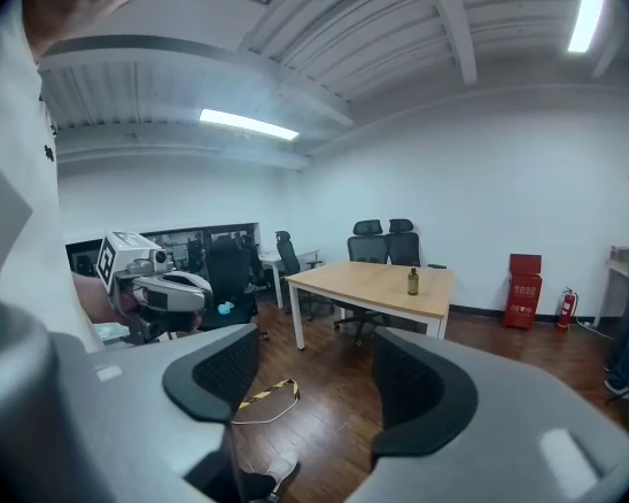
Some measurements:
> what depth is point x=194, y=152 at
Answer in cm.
Approx. 165.6 centimetres.
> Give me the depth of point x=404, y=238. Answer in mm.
Approx. 1601 millimetres.
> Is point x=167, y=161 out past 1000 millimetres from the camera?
Yes.
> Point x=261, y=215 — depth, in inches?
Approx. 100.3 inches.
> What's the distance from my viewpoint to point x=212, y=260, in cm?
Approx. 129.6 centimetres.
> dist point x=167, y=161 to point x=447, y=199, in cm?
Approx. 309.8 centimetres.
